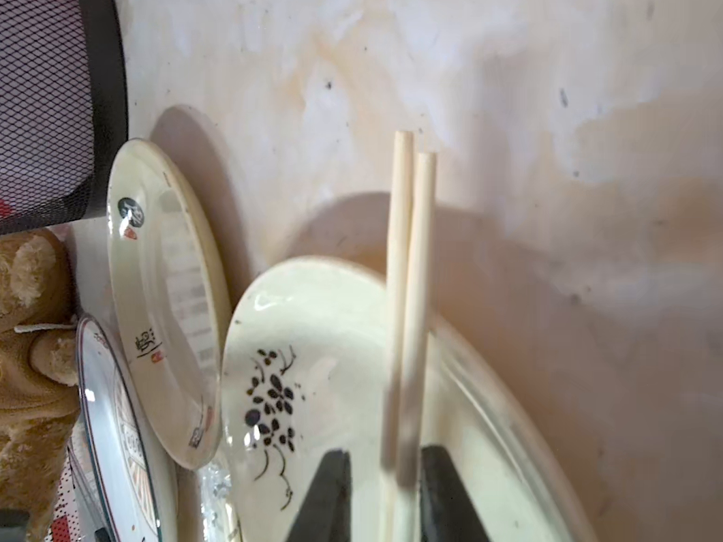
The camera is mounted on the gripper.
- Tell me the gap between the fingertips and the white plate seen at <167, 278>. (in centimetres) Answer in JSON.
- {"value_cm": 20.3}
